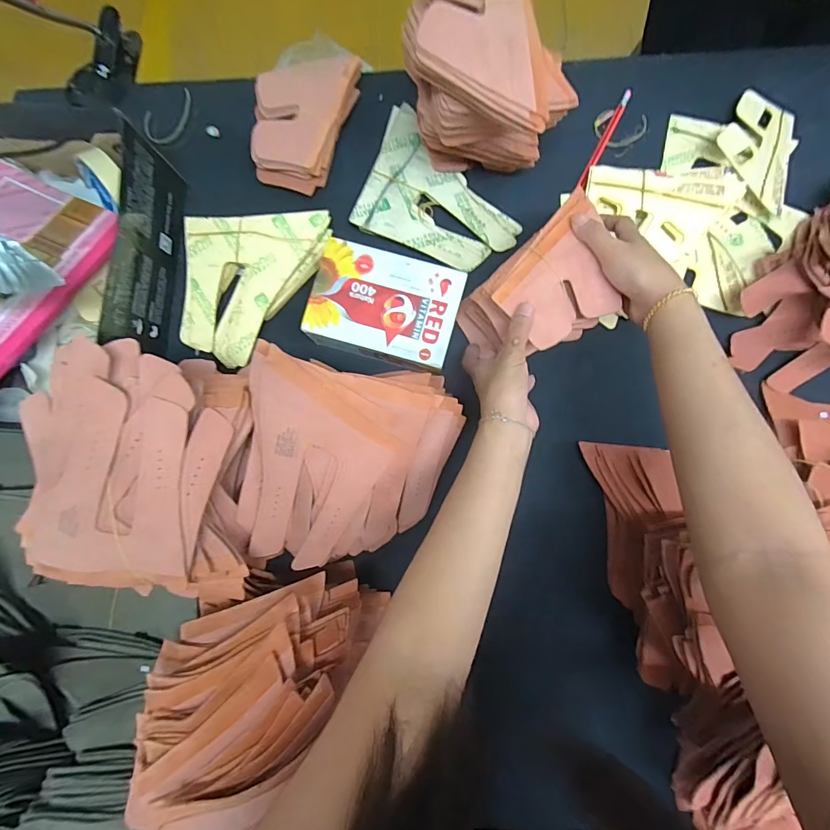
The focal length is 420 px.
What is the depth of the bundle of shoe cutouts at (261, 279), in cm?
50.1
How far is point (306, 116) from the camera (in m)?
0.478
